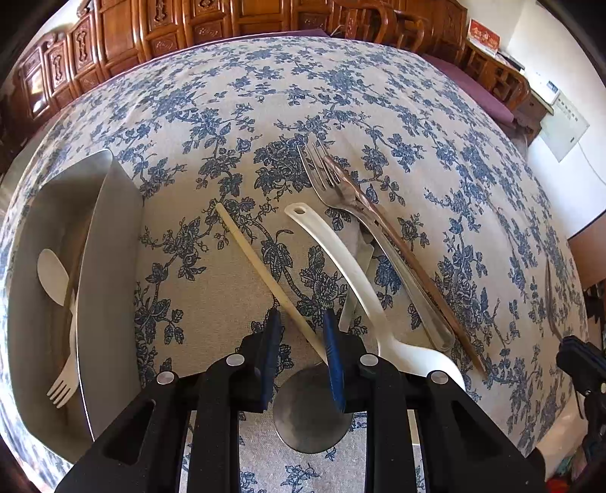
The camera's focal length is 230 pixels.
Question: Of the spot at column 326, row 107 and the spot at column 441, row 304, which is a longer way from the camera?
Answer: the spot at column 326, row 107

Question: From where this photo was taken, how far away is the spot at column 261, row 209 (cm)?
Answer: 15.9 cm

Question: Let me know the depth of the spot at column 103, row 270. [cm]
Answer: 9.6 cm

